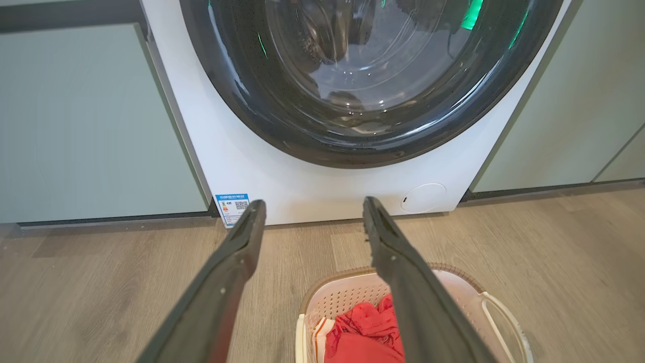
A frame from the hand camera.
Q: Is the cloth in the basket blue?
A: No, the cloth in the basket is red.
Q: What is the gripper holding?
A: The gripper isn't holding anything; its fingers are open.
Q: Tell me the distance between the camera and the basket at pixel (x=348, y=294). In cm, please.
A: 42.3
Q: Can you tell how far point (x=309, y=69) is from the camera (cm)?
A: 38.2
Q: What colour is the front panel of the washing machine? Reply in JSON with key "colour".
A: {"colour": "white"}
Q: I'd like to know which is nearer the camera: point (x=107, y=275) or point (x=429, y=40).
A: point (x=429, y=40)
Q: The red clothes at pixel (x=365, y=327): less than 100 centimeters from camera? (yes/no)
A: Yes.
